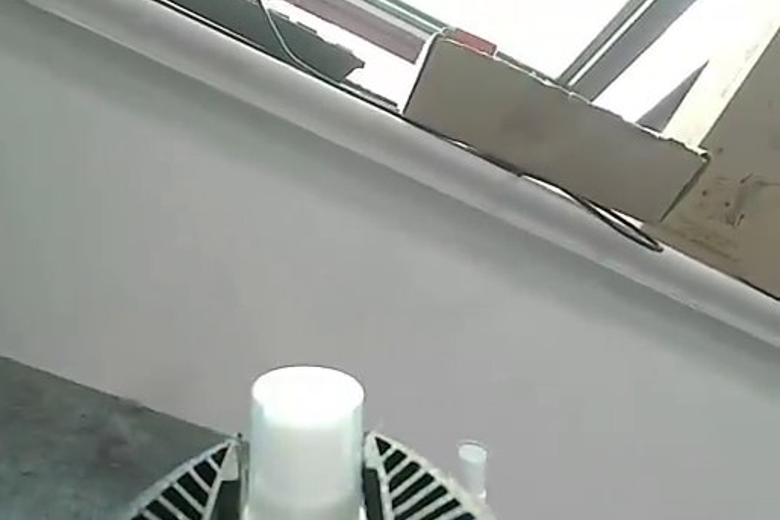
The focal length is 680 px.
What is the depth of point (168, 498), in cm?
11.5
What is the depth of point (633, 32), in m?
0.63
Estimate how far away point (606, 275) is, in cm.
49.6
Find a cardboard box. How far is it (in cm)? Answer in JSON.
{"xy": [471, 97], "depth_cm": 39.1}
